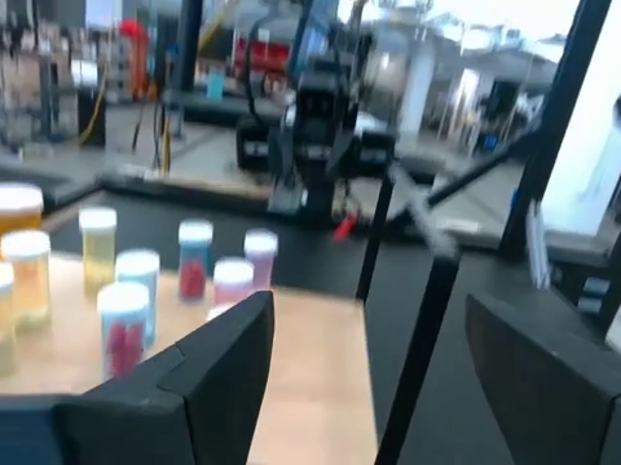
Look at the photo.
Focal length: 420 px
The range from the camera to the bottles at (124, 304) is 0.24 metres.
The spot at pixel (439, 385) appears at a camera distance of 0.38 metres.
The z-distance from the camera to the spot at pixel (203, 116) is 1.00 metres.
